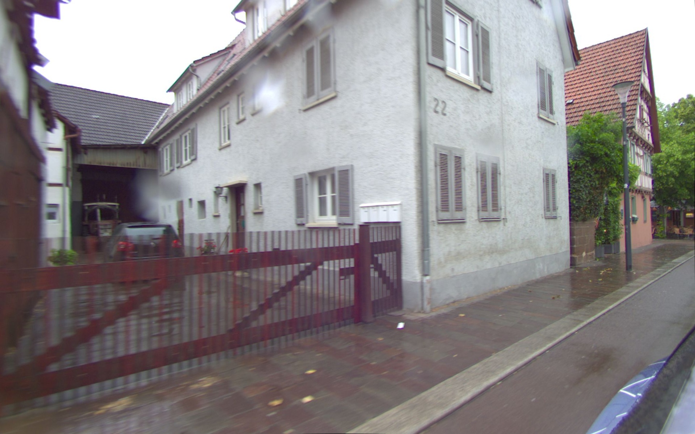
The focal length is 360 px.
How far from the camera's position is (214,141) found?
12.4 metres

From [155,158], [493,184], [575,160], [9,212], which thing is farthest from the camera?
[155,158]

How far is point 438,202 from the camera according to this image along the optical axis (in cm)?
595

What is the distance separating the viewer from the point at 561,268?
9593 mm

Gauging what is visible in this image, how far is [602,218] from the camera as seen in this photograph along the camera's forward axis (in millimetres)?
13555

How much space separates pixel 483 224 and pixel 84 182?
20.9m

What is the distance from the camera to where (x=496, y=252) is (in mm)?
7221

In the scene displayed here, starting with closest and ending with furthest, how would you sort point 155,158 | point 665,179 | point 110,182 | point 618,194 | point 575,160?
point 575,160
point 618,194
point 155,158
point 110,182
point 665,179

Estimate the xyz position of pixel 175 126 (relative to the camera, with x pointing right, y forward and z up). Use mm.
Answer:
(-7447, 16007, 3697)

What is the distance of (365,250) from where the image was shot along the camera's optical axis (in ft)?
16.6

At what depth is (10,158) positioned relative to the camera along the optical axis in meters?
3.99

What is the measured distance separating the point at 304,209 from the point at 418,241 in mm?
3187

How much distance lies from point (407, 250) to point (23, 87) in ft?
18.4

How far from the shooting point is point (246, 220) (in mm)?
10371

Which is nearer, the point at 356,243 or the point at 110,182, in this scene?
the point at 356,243

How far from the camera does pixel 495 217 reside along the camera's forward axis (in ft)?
23.6

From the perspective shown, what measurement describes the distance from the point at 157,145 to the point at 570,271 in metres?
18.7

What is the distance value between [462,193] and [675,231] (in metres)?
35.1

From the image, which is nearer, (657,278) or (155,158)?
(657,278)

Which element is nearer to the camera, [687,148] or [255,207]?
[255,207]

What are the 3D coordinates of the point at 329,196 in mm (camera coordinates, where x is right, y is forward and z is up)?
(-279, 7602, 323)

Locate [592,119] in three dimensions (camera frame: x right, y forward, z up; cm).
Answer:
(776, 1118, 279)

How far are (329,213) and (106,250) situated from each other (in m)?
4.82
